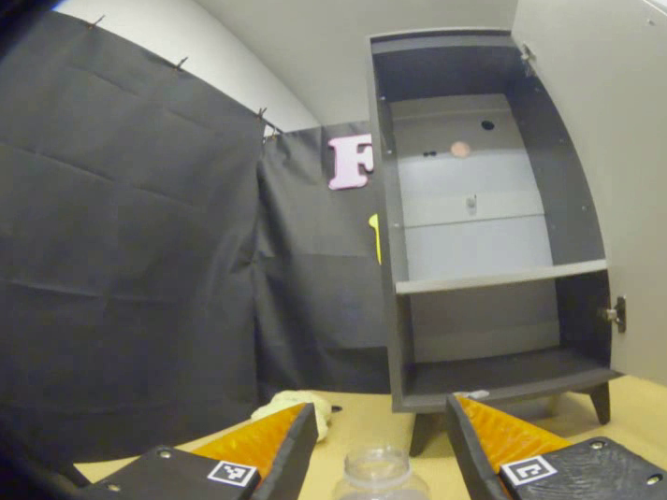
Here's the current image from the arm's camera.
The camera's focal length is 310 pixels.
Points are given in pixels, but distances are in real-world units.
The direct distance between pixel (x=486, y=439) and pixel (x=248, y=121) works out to 63 inches.
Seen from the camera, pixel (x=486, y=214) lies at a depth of 25 inches.
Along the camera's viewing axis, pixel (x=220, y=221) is 42 inches out.
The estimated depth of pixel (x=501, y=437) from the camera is 3 inches.
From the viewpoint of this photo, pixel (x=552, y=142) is 18 inches away.
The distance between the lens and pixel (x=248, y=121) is 54 inches.
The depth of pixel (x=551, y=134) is 18 inches.
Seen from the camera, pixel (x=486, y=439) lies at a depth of 3 inches.
